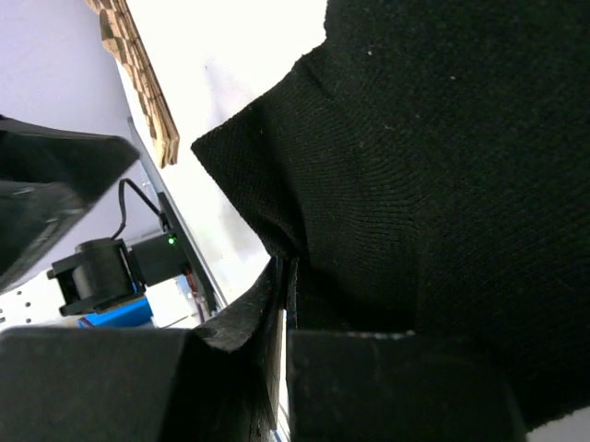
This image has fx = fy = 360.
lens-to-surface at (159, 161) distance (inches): 14.6
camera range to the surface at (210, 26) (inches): 6.4
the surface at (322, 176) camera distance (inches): 4.4
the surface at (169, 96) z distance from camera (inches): 11.4
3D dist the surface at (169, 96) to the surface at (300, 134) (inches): 8.5
